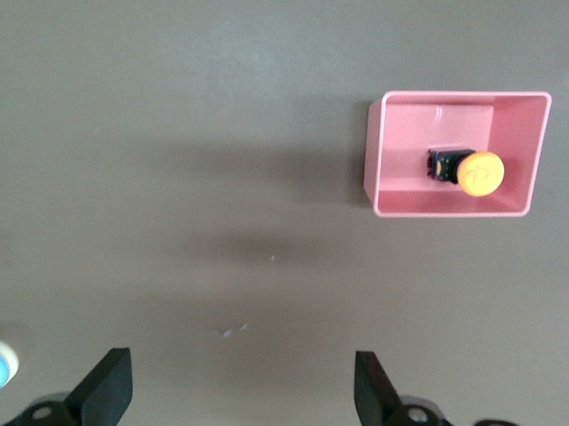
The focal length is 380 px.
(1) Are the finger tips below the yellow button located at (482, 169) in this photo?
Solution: yes
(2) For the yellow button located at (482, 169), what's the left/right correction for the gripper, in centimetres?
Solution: right by 19.2 centimetres
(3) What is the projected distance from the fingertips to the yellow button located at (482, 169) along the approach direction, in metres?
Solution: 0.168 metres
